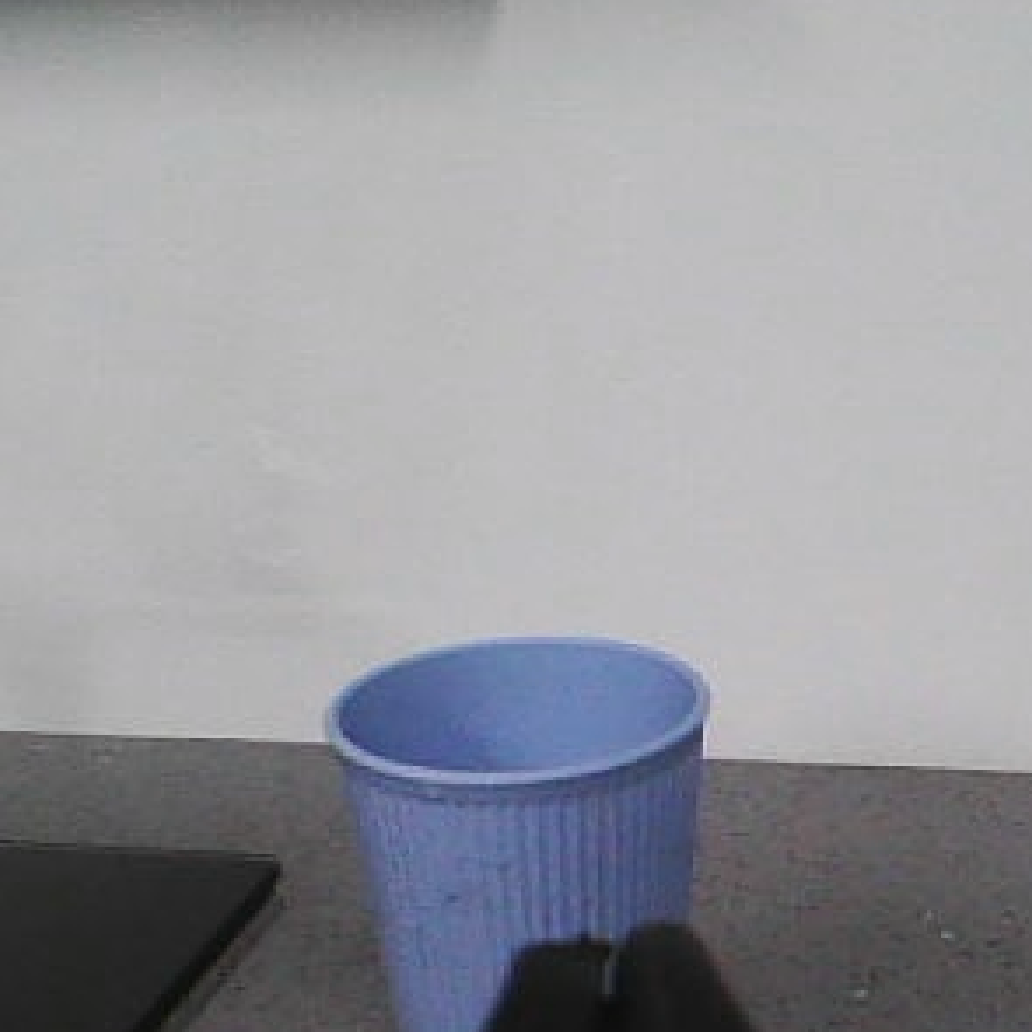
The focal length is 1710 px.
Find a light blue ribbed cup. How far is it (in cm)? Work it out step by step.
Pixel: (596, 785)
Edges: (374, 893), (694, 817)
Size in pixels = √((694 - 374)² + (893 - 817)²) = 329 px
True size ≈ 6.8 cm
Distance = focal length · true size / size in pixels = 1710 · 6.8 / 329 = 35.3 cm
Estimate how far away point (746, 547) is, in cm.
57.2
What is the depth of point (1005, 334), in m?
0.532
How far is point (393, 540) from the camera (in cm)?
59.5
